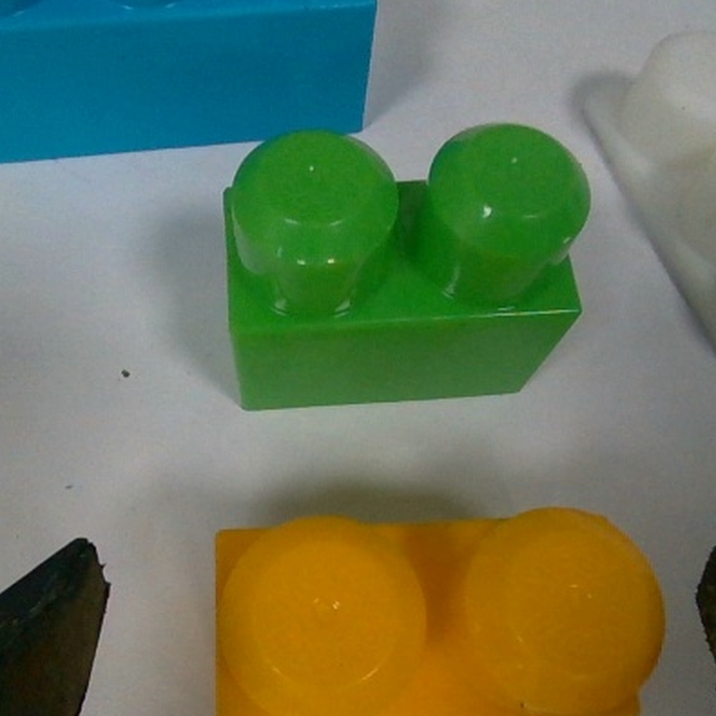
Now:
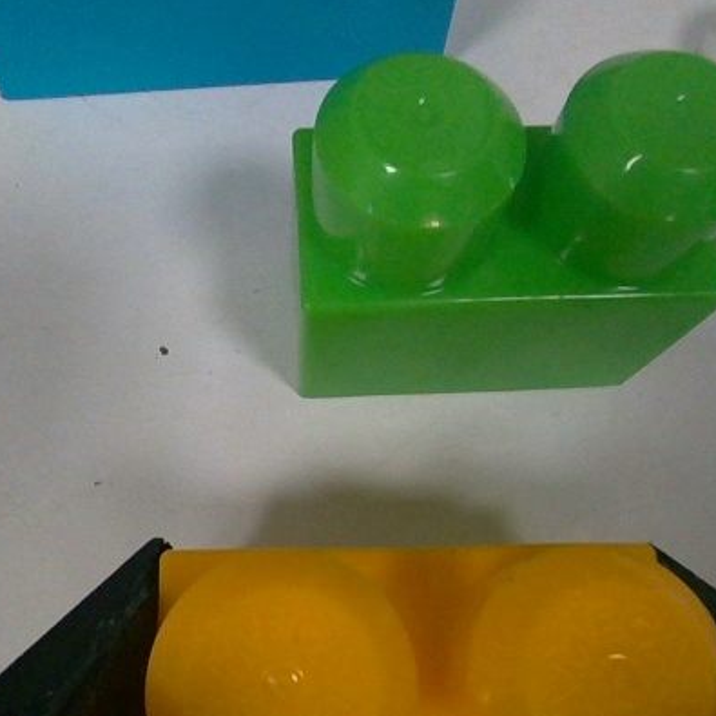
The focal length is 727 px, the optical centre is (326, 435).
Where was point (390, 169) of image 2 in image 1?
[291, 221]
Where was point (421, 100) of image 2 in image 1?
[312, 167]
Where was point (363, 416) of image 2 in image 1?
[297, 424]
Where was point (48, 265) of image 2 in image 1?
[25, 303]
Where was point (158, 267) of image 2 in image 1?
[121, 303]
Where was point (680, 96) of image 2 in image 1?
[514, 159]
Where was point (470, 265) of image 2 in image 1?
[365, 294]
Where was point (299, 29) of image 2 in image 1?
[238, 101]
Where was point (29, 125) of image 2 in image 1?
[8, 185]
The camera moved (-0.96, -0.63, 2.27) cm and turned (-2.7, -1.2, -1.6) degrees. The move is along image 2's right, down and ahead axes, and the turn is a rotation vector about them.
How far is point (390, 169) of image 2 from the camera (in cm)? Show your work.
Same point in image 1: (291, 221)
Lens distortion: small
With the camera's turn undone = (291, 221) rotated by (2.7, 1.2, 1.6) degrees = (312, 183)
Disparity in x = 312 − 390 = -78 px
Pixels from centre = 312 − 326 = -14 px
Depth = (focal length × move right − pixels from centre × move ahead) / disparity = (727 × (-0.96) − (-14) × 2.27) / (-78) = (-697.92 − (-31.78)) / (-78) = -666.14 / (-78) = 8.5 cm
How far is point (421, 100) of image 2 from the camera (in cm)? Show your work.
Same point in image 1: (312, 167)
Lens distortion: small
With the camera's turn undone = (312, 167) rotated by (2.7, 1.2, 1.6) degrees = (335, 127)
Disparity in x = 335 − 421 = -86 px
Pixels from centre = 335 − 326 = 9 px
Depth = (focal length × move right − pixels from centre × move ahead) / disparity = (727 × (-0.96) − 9 × 2.27) / (-86) = (-697.92 − 20.43) / (-86) = -718.35 / (-86) = 8.4 cm
